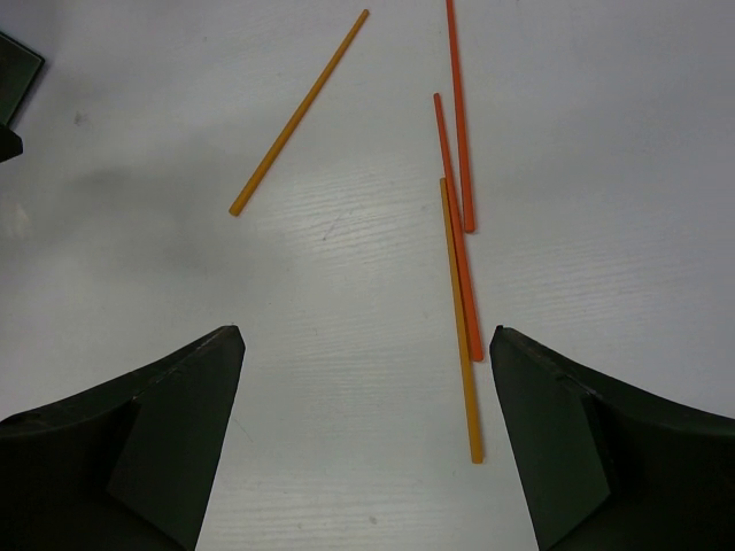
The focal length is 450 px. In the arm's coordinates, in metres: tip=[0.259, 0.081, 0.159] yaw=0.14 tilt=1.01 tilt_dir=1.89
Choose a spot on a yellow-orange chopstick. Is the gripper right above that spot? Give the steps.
Yellow-orange chopstick: pixel (250, 186)
Where the gripper would land: (432, 335)
Error right in the picture ≈ -0.137 m
Error up in the picture ≈ 0.113 m
Picture right, in the arm's axes = (cos(yaw), sin(yaw)) = (cos(0.14), sin(0.14)) = (0.990, 0.140)
Picture up, in the arm's axes = (-sin(yaw), cos(yaw)) = (-0.140, 0.990)
Move = error right × picture right + error up × picture up = -0.137 × (0.990, 0.140) + 0.113 × (-0.140, 0.990) = (-0.151, 0.093) m
Target = tip + move = (0.259, 0.081) + (-0.151, 0.093) = (0.108, 0.174) m
Length of the move = √((-0.151)² + 0.093²) = 0.177 m
Lined up (within 0.02 m)? 0.177 ≥ 0.02, so no
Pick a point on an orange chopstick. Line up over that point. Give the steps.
Orange chopstick: pixel (467, 206)
Where the gripper would land: (432, 335)
Error right in the picture ≈ 0.026 m
Error up in the picture ≈ 0.085 m
Picture right, in the arm's axes = (cos(yaw), sin(yaw)) = (cos(0.14), sin(0.14)) = (0.990, 0.140)
Picture up, in the arm's axes = (-sin(yaw), cos(yaw)) = (-0.140, 0.990)
Move = error right × picture right + error up × picture up = 0.026 × (0.990, 0.140) + 0.085 × (-0.140, 0.990) = (0.014, 0.088) m
Target = tip + move = (0.259, 0.081) + (0.014, 0.088) = (0.273, 0.169) m
Length of the move = √(0.014² + 0.088²) = 0.089 m
Lined up before moving (within 0.02 m)? 0.089 ≥ 0.02, so no
